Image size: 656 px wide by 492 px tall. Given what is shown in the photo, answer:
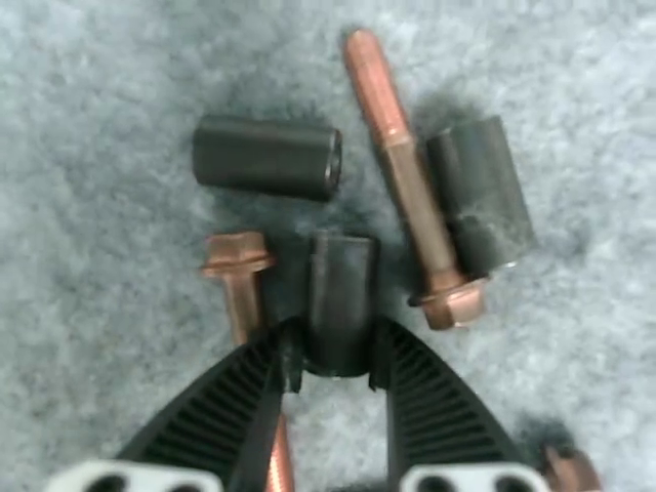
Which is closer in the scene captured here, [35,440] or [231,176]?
[231,176]

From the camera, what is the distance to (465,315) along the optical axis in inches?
4.10

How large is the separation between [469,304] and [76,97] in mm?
115

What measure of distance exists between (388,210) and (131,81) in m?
0.076

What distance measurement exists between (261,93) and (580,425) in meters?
0.116

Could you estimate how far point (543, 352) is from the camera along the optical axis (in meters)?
0.116

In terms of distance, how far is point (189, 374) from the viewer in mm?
126

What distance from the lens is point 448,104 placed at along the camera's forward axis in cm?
11.5

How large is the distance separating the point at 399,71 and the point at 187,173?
0.061 metres

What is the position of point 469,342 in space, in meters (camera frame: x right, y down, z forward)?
(0.033, 0.024, 0.118)

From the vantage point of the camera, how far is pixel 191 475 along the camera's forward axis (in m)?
0.074

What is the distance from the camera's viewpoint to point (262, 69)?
0.120 metres

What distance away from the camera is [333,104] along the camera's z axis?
4.66 inches

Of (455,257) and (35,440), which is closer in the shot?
(455,257)

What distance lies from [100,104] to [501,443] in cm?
12.5

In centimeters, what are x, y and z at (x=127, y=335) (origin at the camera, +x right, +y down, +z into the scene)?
(-5.8, 2.4, 12.7)

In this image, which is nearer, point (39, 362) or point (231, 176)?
point (231, 176)

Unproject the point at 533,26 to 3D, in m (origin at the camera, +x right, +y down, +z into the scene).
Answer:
(0.047, -0.053, 0.112)

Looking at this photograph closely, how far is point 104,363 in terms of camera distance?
0.128 metres

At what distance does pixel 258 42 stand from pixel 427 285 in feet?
0.246

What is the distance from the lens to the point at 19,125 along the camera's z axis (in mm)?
127
